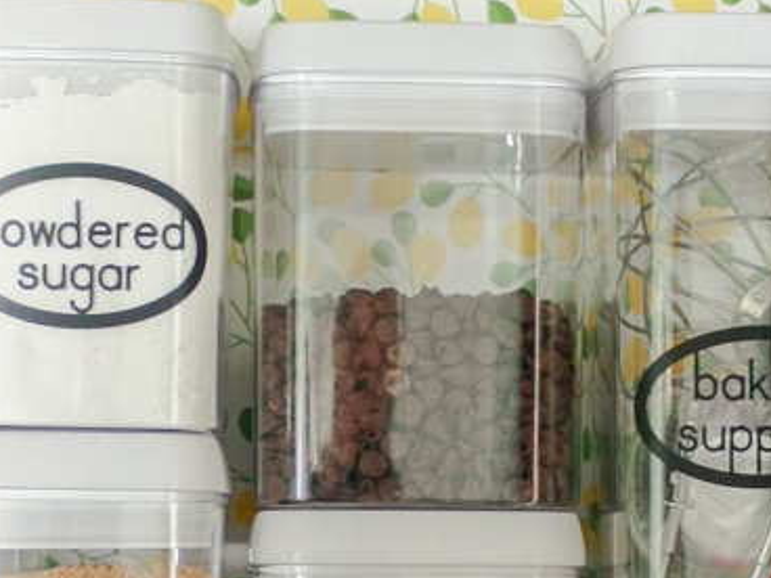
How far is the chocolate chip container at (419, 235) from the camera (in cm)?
105.0
